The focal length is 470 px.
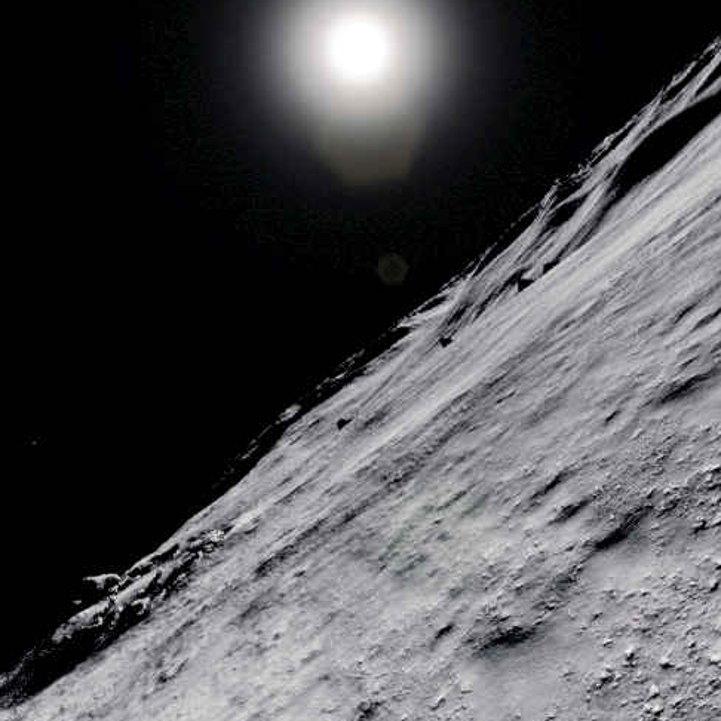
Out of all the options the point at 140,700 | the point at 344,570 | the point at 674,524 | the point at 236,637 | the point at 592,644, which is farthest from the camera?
the point at 140,700

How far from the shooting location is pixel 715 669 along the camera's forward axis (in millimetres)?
3210

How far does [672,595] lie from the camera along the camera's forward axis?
3.95 m

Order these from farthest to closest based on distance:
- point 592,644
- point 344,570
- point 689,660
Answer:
point 344,570 → point 592,644 → point 689,660

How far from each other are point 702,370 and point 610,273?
11808 millimetres

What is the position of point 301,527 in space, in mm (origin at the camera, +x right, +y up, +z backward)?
(-2650, -7890, -23649)

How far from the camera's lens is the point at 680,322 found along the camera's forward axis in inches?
321

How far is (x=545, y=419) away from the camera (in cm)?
987

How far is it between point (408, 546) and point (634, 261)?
472 inches

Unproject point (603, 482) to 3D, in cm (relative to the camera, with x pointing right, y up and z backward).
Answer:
(325, -162, -617)

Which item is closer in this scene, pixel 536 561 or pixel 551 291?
pixel 536 561

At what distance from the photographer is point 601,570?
4.91 metres

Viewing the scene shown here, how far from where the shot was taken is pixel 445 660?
5859 mm

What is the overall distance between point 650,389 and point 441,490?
233 inches

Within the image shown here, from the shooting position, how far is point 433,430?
1867cm

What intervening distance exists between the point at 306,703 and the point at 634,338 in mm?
8804

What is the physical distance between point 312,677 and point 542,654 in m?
5.25

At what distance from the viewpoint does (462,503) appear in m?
9.83

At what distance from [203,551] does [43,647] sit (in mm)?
13696

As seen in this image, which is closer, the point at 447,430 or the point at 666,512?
the point at 666,512

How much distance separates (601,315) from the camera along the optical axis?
12959 mm

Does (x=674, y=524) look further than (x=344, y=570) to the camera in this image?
No

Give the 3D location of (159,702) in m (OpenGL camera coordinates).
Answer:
(-5.27, -9.09, -13.95)
